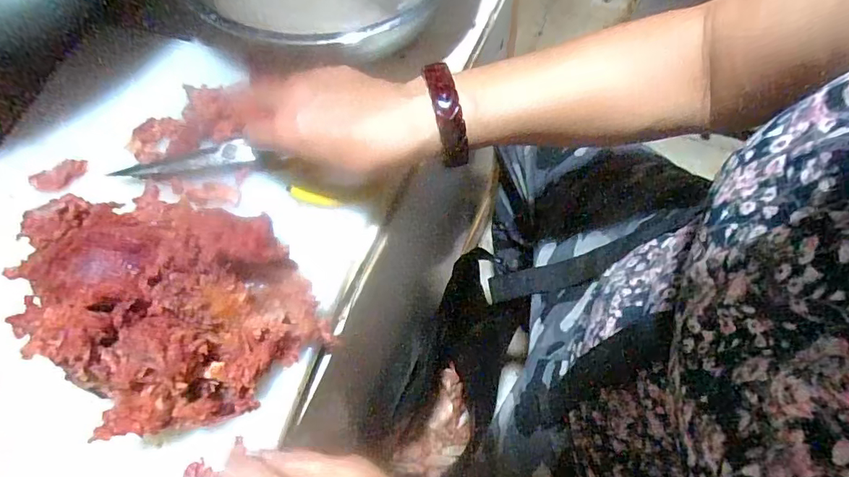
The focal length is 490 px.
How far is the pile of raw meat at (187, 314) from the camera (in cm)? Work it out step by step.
Opposite edges: (9, 323), (327, 323)
Physical size ≈ 21.0 cm
Apparent size = 327 − 9 = 318 px
Depth = focal length × physical size / apparent size = 490 × 21.0 / 318 = 32.4 cm
